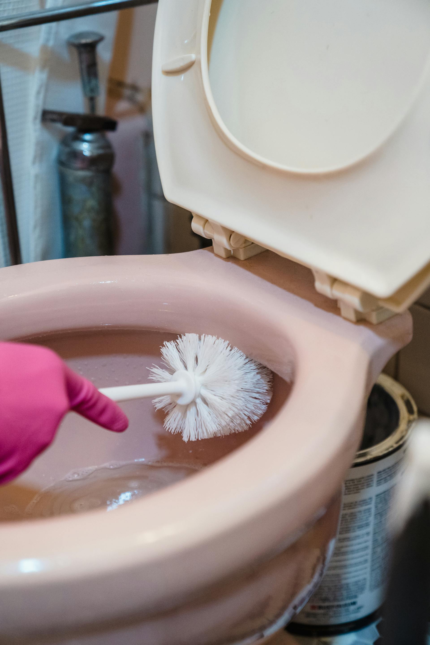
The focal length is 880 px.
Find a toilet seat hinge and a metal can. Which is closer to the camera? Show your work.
Toilet seat hinge: at (351, 300), depth ~ 60.7 cm
Metal can: at (363, 521), depth ~ 73.6 cm
Depths: 60.7 < 73.6
Closer: toilet seat hinge
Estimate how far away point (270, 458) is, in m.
0.520
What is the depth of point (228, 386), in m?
0.644
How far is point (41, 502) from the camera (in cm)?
70.9
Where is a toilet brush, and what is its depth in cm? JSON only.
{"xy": [203, 388], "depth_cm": 64.7}
